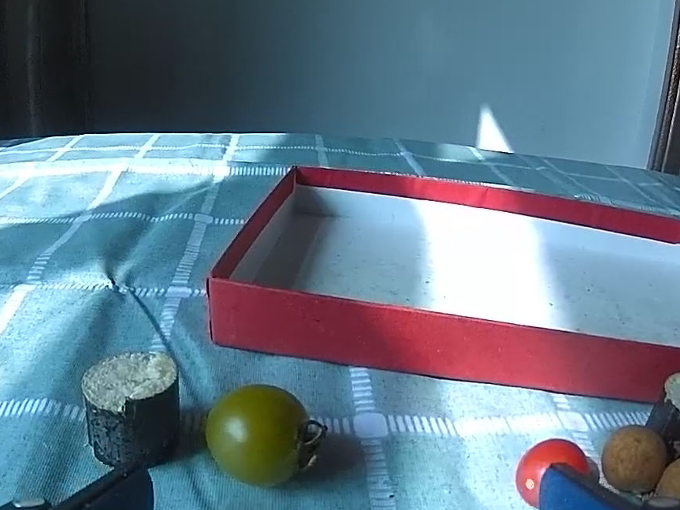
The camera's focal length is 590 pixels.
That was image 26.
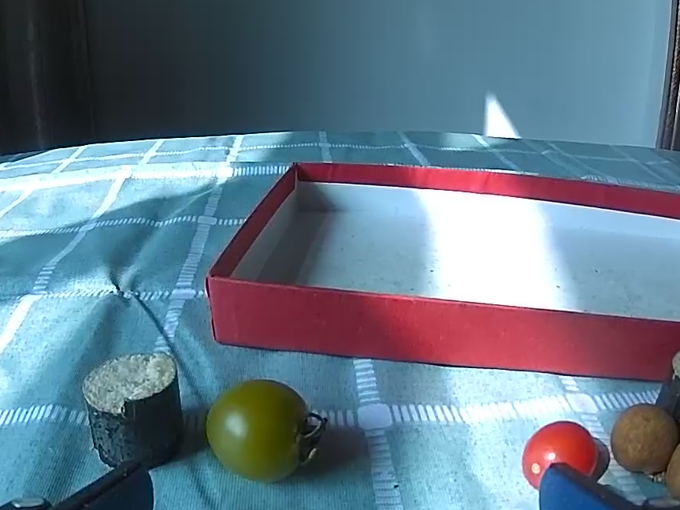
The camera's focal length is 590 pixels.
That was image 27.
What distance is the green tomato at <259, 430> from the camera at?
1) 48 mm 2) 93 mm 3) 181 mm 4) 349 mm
3
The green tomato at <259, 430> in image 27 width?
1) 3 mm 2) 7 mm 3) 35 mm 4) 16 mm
3
